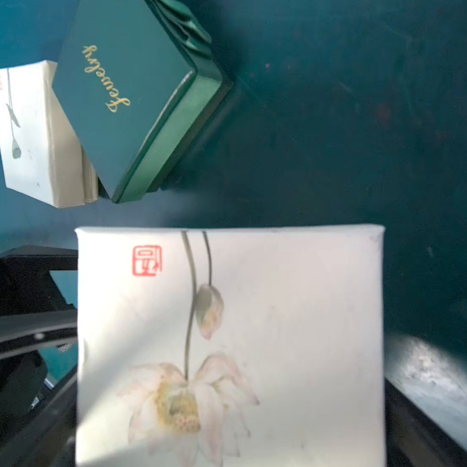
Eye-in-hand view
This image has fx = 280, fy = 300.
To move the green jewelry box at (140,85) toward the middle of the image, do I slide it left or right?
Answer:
right
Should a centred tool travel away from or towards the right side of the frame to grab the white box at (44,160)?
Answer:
away from
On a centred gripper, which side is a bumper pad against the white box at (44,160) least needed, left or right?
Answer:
right
